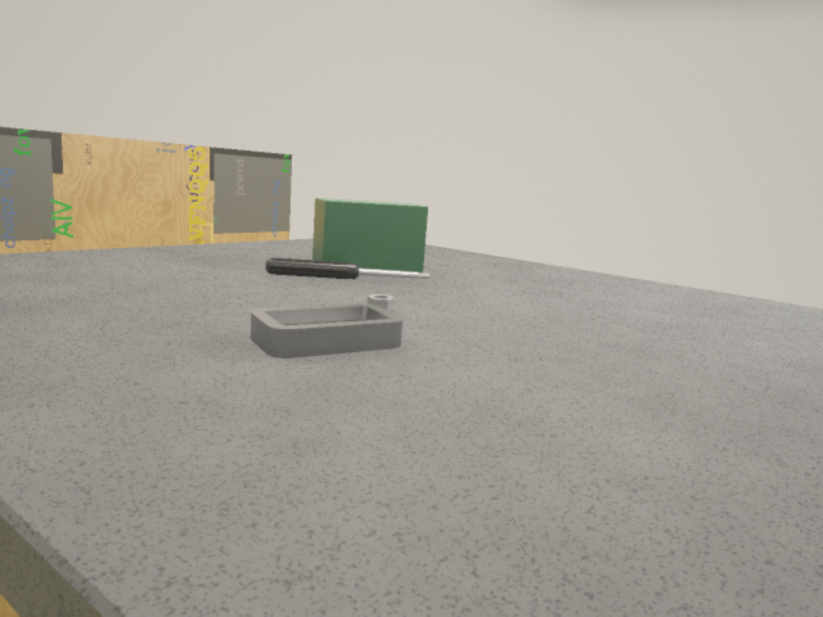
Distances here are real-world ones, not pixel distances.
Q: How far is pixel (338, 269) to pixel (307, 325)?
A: 21.2 centimeters
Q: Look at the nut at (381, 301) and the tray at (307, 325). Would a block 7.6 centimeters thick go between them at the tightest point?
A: no
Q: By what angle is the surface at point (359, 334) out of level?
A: 90 deg
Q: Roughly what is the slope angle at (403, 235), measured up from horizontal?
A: 90 deg
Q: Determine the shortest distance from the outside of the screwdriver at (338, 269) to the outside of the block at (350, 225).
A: 0.9 centimeters
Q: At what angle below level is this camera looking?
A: 13 deg
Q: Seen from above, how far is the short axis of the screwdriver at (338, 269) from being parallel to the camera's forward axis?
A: 4 deg
